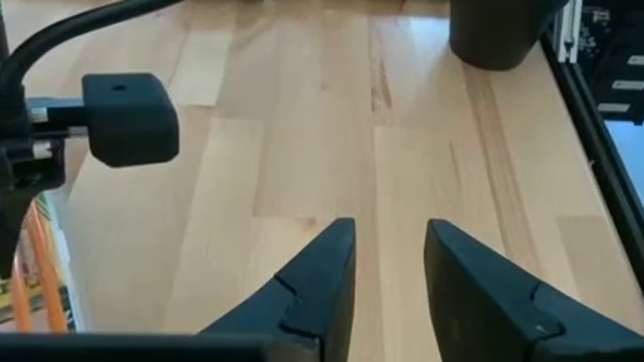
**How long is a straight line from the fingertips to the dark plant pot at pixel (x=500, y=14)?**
371 millimetres.

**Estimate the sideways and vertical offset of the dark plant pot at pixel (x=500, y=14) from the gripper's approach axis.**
124 millimetres to the right; 31 millimetres up.

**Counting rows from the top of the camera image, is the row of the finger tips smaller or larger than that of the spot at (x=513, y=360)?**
Smaller.

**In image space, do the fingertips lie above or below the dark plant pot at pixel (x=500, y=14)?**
Below.

